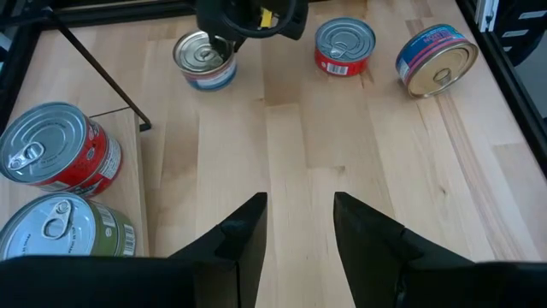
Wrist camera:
<question>From the camera's view, does the green can at (64, 226) add to the count of things on the gripper's right side?</question>
<answer>no</answer>
<question>Splitting the image down the middle and listing items per half, on which half's list, left or right, does the green can at (64, 226) not appear?</question>
<answer>right</answer>
